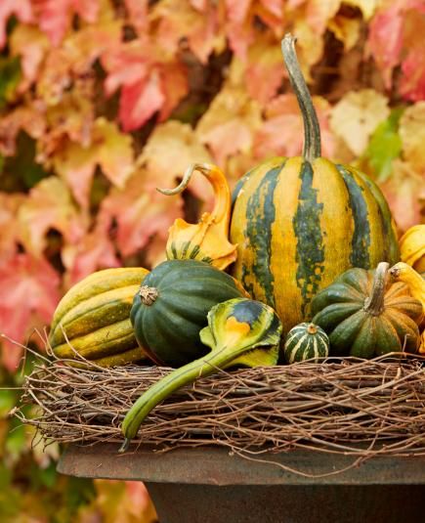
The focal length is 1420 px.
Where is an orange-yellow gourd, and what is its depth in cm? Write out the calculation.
Location: (208, 224)
Opposite edges: (201, 260), (208, 164)
Size in pixels = √((208 − 201)² + (260 − 164)²) = 96 px
Actual size ≈ 11.3 cm
Distance = focal length × actual size ÷ size in pixels = 1420 × 11.3 ÷ 96 = 167.1 cm
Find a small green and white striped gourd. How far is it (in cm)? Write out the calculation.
Location: (306, 343)
Opposite edges: (284, 350), (327, 337)
Size in pixels = √((327 − 284)² + (350 − 337)²) = 45 px
Actual size ≈ 4.8 cm
Distance = focal length × actual size ÷ size in pixels = 1420 × 4.8 ÷ 45 = 151.5 cm
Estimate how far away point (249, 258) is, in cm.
165.9
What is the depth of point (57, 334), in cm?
166.4
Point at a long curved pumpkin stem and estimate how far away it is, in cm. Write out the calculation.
Location: (302, 101)
Opposite edges: (286, 34), (317, 157)
Size in pixels = √((317 − 286)² + (157 − 34)²) = 127 px
Actual size ≈ 15.2 cm
Distance = focal length × actual size ÷ size in pixels = 1420 × 15.2 ÷ 127 = 170.0 cm
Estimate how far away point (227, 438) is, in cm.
144.3
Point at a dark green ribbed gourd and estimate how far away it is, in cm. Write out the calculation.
Location: (179, 309)
Opposite edges: (147, 353), (210, 265)
Size in pixels = √((210 − 147)² + (353 − 265)²) = 108 px
Actual size ≈ 11.7 cm
Distance = focal length × actual size ÷ size in pixels = 1420 × 11.7 ÷ 108 = 153.8 cm
